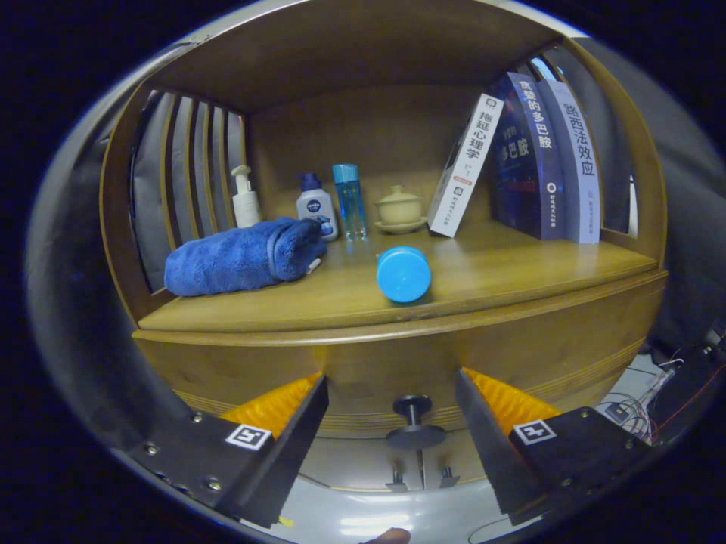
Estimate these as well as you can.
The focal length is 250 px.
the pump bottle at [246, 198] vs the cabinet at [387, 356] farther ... the pump bottle
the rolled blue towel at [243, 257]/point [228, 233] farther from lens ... point [228, 233]
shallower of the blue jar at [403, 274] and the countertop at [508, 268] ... the blue jar
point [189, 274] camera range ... 0.20 m
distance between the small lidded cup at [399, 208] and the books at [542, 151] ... 0.22 m
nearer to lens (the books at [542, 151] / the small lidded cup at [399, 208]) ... the books
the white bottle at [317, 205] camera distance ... 0.40 m
